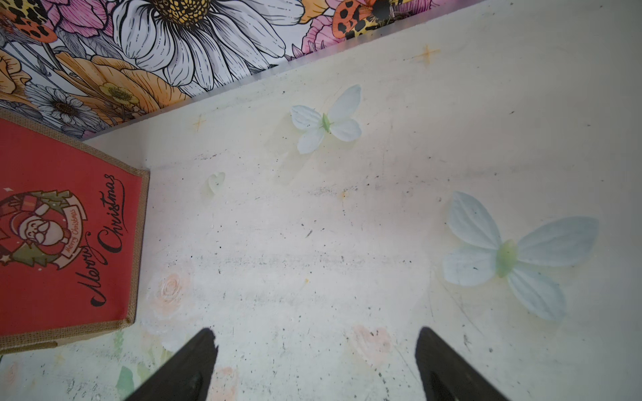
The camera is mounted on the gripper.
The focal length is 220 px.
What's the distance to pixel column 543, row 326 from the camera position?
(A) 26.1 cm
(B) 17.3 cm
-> B
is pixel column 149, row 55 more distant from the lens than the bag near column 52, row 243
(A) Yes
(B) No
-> A
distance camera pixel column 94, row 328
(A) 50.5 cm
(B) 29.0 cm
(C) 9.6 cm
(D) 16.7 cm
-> B
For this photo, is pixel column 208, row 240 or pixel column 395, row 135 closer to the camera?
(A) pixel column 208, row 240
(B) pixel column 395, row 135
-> B
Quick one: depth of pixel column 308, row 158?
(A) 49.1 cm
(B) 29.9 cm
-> B
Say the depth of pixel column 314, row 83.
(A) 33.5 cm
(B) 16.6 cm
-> A
